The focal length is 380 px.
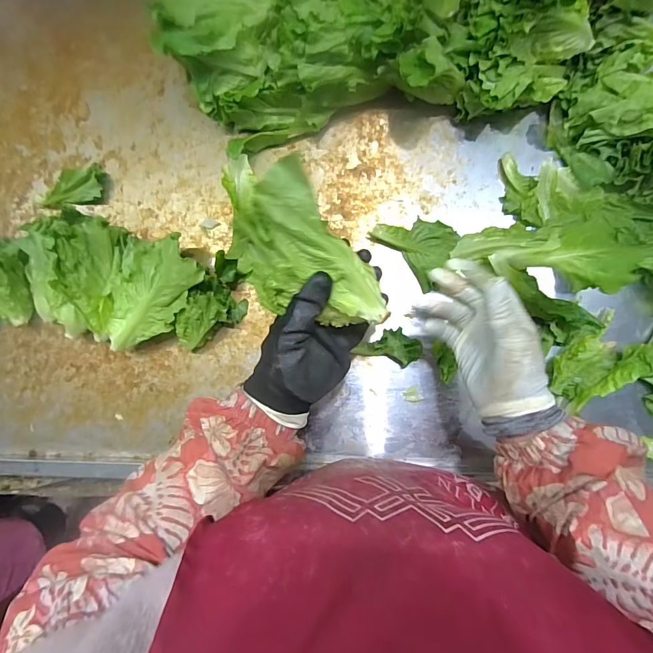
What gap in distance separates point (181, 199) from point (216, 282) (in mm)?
126

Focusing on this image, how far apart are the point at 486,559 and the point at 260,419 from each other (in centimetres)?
18.7

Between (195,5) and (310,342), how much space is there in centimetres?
38.4

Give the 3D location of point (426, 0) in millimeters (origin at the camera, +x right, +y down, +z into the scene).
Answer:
(105, -344, 388)

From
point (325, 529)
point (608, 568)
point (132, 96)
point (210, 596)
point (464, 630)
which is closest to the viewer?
point (464, 630)

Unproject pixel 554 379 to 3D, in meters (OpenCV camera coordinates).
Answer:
(0.245, 0.056, 0.411)

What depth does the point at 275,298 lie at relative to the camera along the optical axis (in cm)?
34.6

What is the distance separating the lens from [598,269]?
0.33 meters

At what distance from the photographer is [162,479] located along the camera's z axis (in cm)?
31.1

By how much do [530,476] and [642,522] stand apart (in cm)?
7.4

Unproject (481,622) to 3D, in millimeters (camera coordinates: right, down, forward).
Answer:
(69, 132, 173)

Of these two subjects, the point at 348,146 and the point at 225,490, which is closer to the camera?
the point at 225,490

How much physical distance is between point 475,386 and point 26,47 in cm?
74.2

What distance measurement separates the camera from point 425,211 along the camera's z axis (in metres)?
0.46

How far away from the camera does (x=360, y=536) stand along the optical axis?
8.45 inches

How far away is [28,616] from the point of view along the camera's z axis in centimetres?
24.7

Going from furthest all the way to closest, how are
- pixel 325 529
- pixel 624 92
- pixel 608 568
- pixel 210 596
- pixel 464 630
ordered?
pixel 624 92
pixel 608 568
pixel 325 529
pixel 210 596
pixel 464 630

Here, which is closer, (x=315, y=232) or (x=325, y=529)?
(x=325, y=529)

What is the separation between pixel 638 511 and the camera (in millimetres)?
277

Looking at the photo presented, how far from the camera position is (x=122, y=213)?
490mm

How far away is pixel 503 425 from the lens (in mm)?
310

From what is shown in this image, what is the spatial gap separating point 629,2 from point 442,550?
54.2 cm

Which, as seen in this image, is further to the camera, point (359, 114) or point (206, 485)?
point (359, 114)
